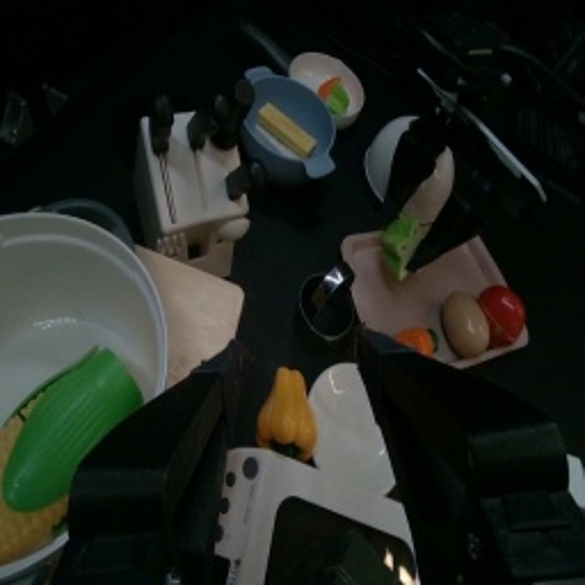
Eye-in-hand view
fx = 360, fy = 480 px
(1) How far back from the lens is the spot at column 389, row 60? Use a full sentence.
Solution: Along the camera's viewing axis, the spot at column 389, row 60 is 0.694 m out.
(2) What is the Euclidean distance between the spot at column 220, row 339 and the spot at column 389, row 60? Use a full sentence.
Solution: The distance separating the spot at column 220, row 339 and the spot at column 389, row 60 is roughly 0.596 m.
(3) Need depth of the spot at column 220, row 339 from the camera. Use a full sentence.
Solution: The camera sees the spot at column 220, row 339 at a depth of 0.300 m.
